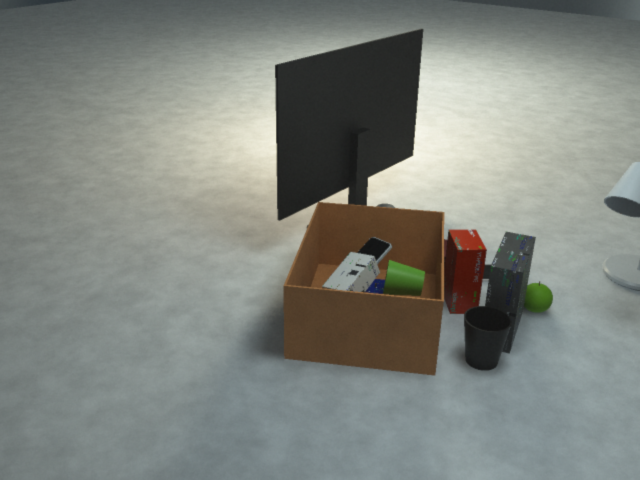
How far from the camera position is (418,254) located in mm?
1666

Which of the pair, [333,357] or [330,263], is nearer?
[333,357]

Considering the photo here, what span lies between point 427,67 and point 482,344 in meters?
2.629

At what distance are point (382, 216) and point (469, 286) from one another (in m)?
0.274

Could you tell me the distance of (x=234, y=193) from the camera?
212.0cm

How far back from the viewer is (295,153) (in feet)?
5.347

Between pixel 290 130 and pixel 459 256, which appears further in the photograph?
pixel 290 130

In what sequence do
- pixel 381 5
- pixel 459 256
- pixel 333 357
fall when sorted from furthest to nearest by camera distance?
pixel 381 5
pixel 459 256
pixel 333 357

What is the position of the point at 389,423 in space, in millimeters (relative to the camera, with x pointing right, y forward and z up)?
(123, 1214, -324)

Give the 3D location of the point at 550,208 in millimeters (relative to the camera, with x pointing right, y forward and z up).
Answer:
(689, 2053, 94)

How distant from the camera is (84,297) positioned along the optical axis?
1571mm

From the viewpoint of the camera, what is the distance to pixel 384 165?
77.40 inches

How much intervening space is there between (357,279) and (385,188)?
33.15 inches

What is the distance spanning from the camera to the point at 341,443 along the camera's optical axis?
116.8cm

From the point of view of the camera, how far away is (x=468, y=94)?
10.493 feet

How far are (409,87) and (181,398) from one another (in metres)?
1.117

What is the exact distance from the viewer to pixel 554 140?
103.14 inches
